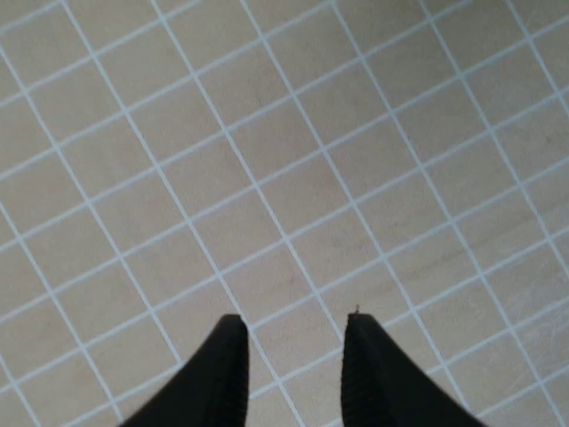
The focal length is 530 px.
**Question:** Where along the depth axis is point column 27, row 274, counting from the camera?
**Answer:** 13.0 inches.

**Question:** Give me the depth of point column 349, row 343.
**Answer:** 4.2 inches.

**Question:** 20 inches: is point column 88, row 369 farther than that from the camera? Return a boolean.
**Answer:** False

**Question:** How far from the camera would you say point column 462, row 371 is?
**Answer:** 13.2 inches.

**Question:** How far away from the viewer does point column 442, row 261 sit?
**Answer:** 13.1 inches.

